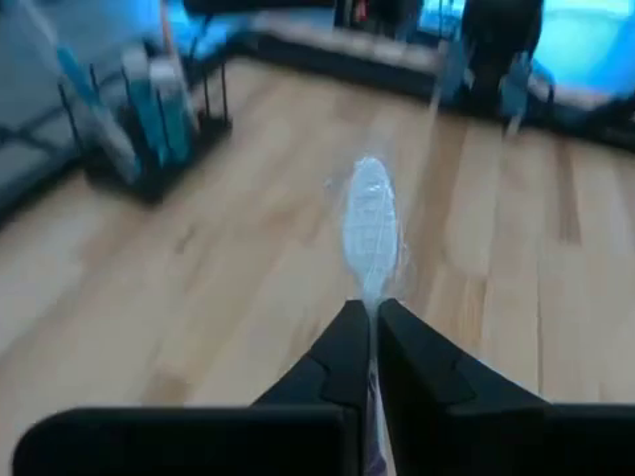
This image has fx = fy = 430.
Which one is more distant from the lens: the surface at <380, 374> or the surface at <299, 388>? surface at <380, 374>
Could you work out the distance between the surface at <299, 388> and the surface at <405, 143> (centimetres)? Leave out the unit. 47.3
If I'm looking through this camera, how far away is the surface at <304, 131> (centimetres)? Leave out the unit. 50.6
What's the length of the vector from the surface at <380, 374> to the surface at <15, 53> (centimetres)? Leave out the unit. 312.8
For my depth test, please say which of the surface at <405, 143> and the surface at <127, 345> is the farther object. surface at <405, 143>
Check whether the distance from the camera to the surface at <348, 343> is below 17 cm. Yes
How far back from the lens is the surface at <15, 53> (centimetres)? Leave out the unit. 247.5
